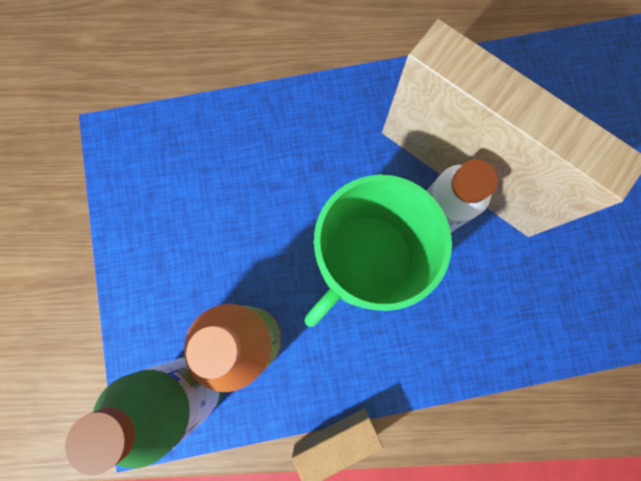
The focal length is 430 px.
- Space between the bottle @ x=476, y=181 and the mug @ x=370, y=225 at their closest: 16 mm
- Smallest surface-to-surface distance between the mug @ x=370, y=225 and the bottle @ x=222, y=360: 26 mm
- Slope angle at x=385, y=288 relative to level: 0 degrees
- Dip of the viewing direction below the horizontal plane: 80 degrees
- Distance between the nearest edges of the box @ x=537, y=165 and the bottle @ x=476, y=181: 9 mm
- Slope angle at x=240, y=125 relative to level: 0 degrees
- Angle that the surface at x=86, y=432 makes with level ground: 0 degrees
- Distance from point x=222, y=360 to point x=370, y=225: 199 mm
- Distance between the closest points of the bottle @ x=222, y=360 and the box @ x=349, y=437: 69 mm
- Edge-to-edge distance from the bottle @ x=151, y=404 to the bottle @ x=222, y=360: 8 mm
